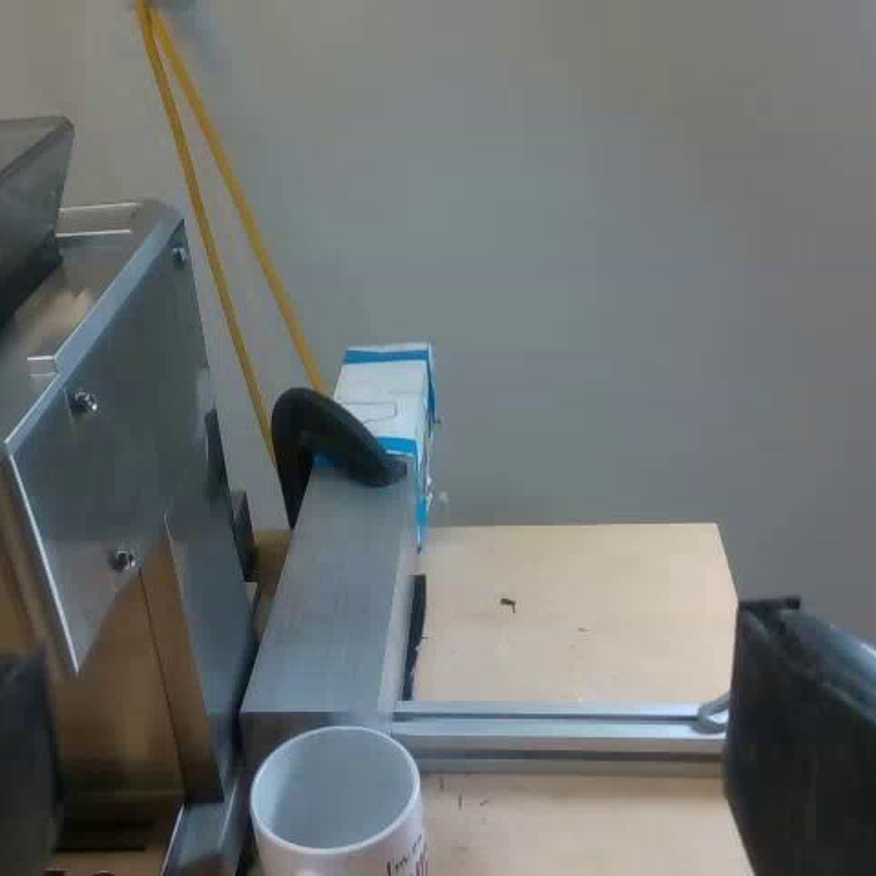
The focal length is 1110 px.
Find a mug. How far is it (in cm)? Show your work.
Position in the image: (334, 803)
Endpoints: (250, 800), (422, 800)
Size in pixels = 422 - 250 = 172 px
True size ≈ 8.1 cm
Depth = focal length · true size / size in pixels = 1110 · 8.1 / 172 = 52.3 cm
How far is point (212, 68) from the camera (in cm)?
110.4
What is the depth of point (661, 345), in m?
1.185
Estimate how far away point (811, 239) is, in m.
1.100
